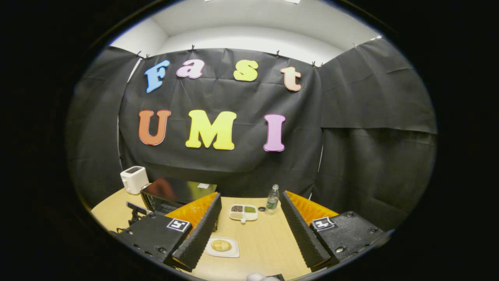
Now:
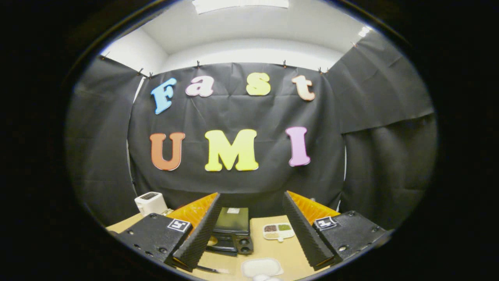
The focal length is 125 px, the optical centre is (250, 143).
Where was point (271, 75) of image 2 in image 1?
[261, 64]
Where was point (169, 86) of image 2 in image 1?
[162, 68]
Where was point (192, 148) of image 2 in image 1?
[176, 125]
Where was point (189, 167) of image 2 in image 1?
[171, 142]
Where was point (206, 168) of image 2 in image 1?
[187, 144]
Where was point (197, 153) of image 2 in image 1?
[180, 130]
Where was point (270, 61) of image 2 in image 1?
[263, 50]
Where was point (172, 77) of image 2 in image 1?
[167, 59]
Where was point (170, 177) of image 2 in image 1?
[153, 152]
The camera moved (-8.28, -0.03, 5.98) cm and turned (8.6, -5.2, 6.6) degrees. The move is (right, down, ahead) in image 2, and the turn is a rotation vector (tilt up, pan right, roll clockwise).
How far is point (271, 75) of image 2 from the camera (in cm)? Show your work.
Match in image 1: (261, 64)
Lens distortion: too large to triangulate
Estimated depth ≈ 91.7 cm
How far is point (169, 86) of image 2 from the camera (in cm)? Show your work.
Match in image 1: (162, 68)
Lens distortion: too large to triangulate
Estimated depth ≈ 79.2 cm
